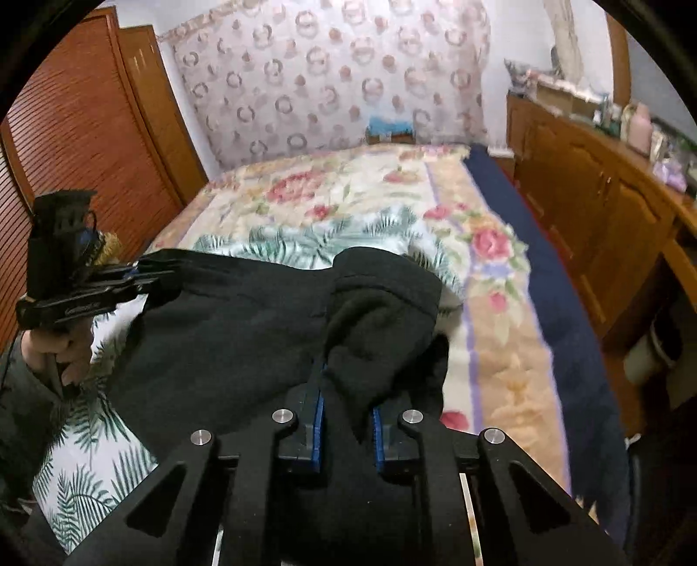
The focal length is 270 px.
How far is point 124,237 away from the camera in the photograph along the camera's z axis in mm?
793

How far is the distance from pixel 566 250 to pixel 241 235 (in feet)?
4.786

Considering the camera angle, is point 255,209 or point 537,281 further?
point 255,209

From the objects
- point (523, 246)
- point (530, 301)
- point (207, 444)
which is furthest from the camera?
point (523, 246)

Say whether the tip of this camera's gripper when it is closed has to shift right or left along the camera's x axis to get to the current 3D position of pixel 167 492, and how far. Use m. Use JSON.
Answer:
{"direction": "left", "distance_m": 0.046}

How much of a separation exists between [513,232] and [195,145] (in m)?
2.301

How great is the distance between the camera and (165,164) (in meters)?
0.977

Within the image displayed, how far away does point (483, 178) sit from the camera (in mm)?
799

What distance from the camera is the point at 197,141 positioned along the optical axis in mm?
1692

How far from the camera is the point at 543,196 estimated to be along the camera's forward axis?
1169 mm

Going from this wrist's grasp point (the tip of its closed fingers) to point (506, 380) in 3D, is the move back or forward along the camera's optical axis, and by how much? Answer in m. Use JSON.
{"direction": "forward", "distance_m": 0.231}

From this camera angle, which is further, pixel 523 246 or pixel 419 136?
pixel 419 136

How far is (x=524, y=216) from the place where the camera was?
2.055 ft

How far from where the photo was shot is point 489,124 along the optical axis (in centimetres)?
144.1

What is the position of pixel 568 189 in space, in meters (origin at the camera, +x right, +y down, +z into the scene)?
(1.056, -0.507, 0.900)

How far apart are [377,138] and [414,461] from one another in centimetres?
174.8

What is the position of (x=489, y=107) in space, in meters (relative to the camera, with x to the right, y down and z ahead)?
(0.981, -1.307, 1.354)

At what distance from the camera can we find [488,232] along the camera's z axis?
59.4 cm

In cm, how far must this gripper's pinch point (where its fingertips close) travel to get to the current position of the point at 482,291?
44.1

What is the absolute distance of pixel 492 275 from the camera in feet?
1.651

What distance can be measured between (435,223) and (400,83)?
54.28 inches

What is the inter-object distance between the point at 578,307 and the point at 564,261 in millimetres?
938

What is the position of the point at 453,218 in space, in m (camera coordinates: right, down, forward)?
(0.276, -0.201, 0.655)

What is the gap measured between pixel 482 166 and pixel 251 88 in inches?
63.88

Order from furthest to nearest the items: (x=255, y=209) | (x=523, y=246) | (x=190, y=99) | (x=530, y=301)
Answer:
(x=190, y=99) > (x=255, y=209) > (x=523, y=246) > (x=530, y=301)

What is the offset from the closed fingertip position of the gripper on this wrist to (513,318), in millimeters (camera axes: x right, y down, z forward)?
(302, 6, 300)

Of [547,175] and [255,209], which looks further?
[547,175]
